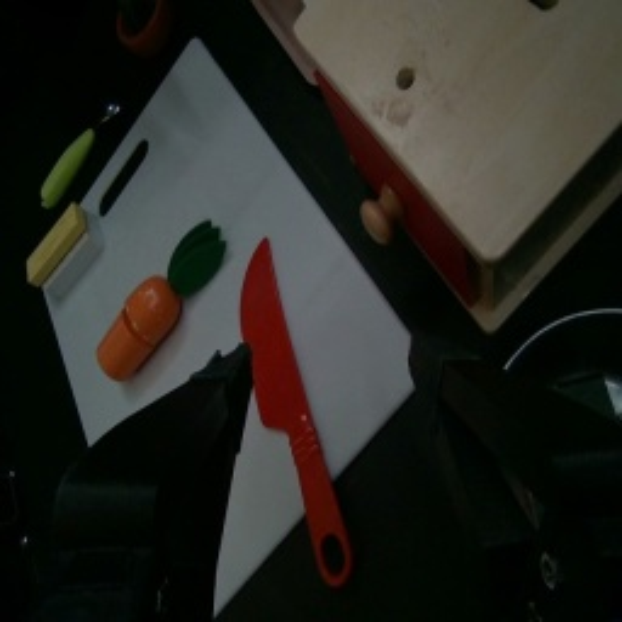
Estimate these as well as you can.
**Depth order question: does the red knife at (283, 402) come after the spot at (496, 338) going away from the camera? Answer in JSON.**
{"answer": true}

**Next: the spot at (572, 239) or the spot at (598, 475), which is closer to the camera? Answer in JSON.**
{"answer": "spot at (598, 475)"}

**Let me know the depth of the spot at (467, 61). Answer in centimeters. A rough figure will do. Answer in JSON.**
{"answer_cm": 16}

**Verify: the spot at (392, 501) has smaller depth from the camera than the spot at (129, 521). Answer in JSON.**
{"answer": false}

